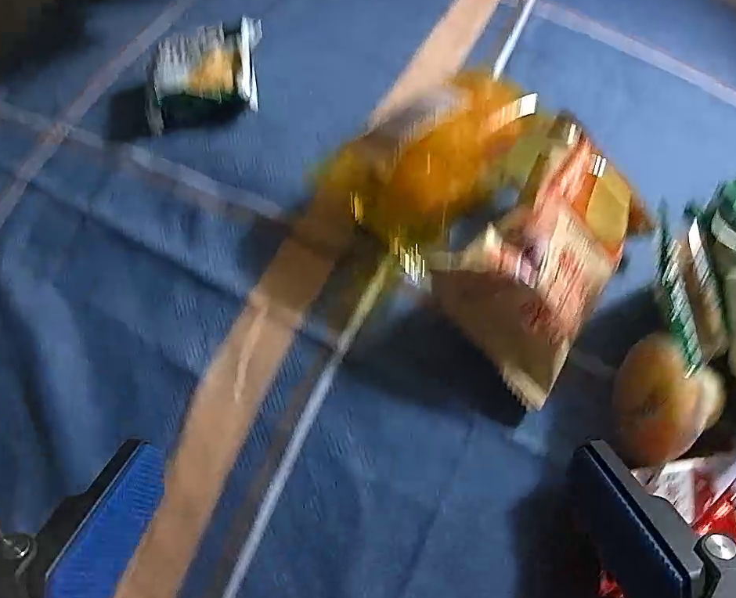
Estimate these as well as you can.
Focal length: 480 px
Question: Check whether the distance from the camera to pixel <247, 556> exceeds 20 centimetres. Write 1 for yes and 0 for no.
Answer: 0

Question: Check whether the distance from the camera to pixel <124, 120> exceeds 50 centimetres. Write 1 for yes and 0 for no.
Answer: 0

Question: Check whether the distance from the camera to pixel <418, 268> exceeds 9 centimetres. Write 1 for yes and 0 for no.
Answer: 1

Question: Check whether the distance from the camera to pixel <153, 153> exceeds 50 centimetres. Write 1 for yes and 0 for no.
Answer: 0

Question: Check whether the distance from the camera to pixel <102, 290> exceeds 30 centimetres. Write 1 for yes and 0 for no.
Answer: 0

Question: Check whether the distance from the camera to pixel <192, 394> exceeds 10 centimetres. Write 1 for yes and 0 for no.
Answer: 1

